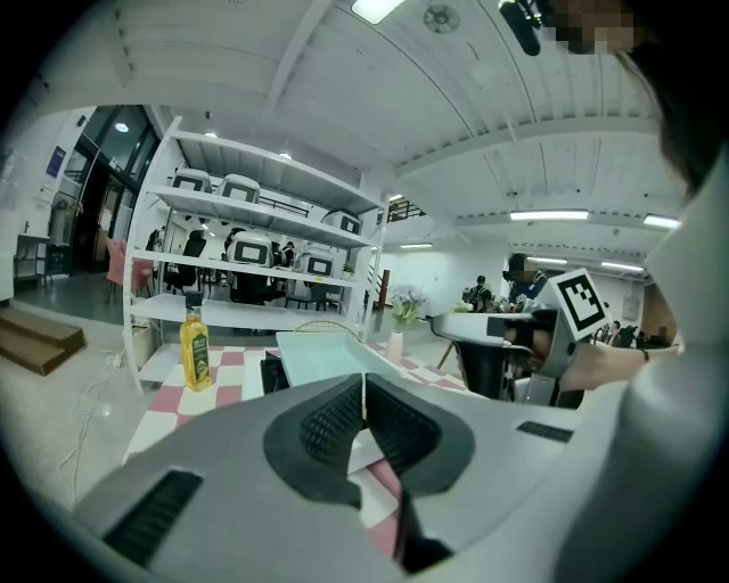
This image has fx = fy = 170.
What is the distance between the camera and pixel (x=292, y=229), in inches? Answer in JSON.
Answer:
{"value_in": 57.0}
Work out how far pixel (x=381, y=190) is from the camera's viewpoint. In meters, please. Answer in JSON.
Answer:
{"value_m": 2.275}
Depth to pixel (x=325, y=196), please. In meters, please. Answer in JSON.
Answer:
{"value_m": 1.595}
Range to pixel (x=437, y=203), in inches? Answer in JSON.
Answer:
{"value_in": 120.3}
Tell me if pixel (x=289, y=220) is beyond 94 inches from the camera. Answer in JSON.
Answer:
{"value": false}
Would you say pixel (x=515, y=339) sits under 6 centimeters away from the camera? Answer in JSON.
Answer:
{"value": false}
